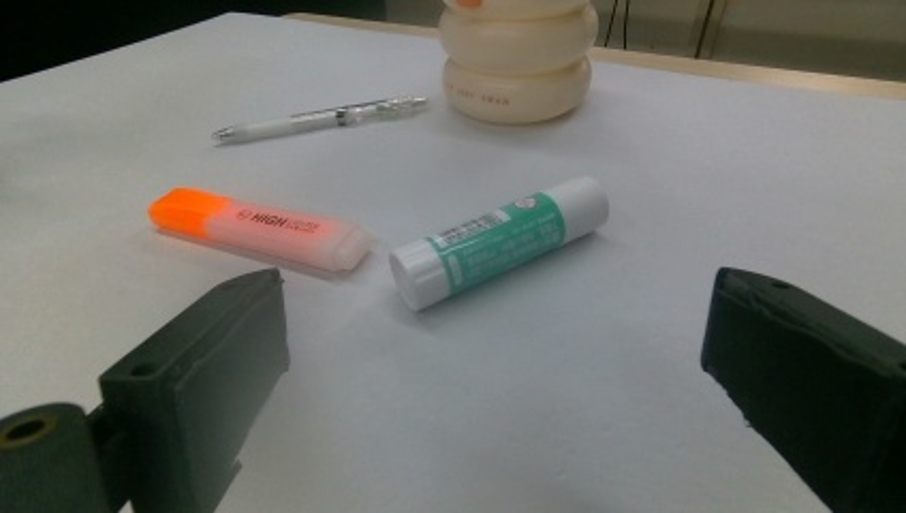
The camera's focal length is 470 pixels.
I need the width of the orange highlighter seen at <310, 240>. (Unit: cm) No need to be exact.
Probably around 2 cm.
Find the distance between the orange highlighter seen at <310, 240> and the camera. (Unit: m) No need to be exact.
Estimated at 0.20 m.
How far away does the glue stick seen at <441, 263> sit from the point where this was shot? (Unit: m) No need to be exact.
The glue stick seen at <441, 263> sits about 0.17 m away.
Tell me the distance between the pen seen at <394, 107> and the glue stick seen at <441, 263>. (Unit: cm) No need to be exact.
Just about 19 cm.
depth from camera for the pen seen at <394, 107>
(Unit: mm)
Roughly 322 mm from the viewpoint.
